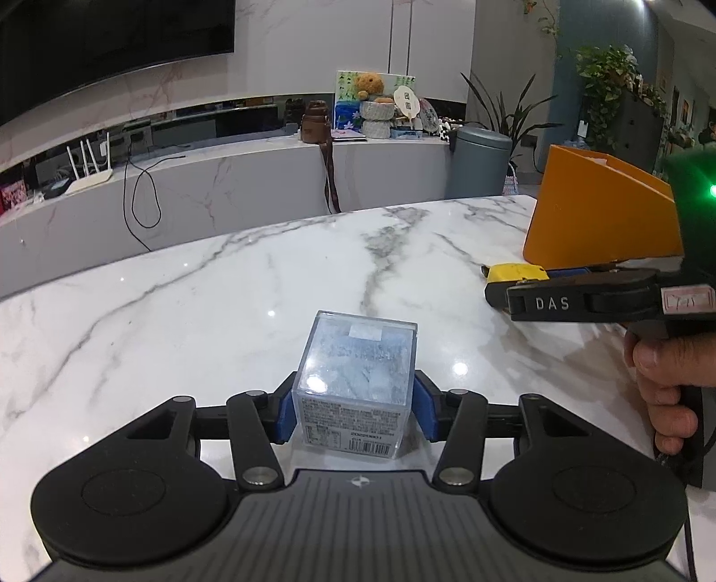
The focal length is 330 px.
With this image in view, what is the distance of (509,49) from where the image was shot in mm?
1374

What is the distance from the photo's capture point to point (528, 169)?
1.973 metres

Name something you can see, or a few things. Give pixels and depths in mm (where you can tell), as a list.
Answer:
- white marble table (224, 291): 249 mm
- clear plastic cube box (356, 381)
- grey bin (479, 161): 1212 mm
- tape measure (515, 272)
- low marble console (224, 179): 1071 mm

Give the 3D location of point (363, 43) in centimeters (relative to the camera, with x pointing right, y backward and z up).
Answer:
(1.5, -115.5, 113.2)

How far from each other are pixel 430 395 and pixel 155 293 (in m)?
0.239

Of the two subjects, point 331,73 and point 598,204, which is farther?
point 331,73

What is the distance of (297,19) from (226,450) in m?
1.501

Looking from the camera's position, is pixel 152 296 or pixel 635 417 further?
pixel 152 296

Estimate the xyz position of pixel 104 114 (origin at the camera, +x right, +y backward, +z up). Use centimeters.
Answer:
(-104.4, -89.5, 75.5)

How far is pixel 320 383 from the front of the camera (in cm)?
11.4

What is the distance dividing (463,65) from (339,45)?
686 millimetres

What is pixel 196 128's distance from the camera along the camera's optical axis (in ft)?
3.739

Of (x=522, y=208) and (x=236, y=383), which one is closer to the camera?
(x=236, y=383)

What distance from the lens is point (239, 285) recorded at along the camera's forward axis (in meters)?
0.256

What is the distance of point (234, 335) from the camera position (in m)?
0.212

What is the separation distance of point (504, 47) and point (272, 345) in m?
2.061

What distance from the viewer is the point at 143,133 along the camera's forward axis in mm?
1014

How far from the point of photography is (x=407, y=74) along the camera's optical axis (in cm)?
132.0
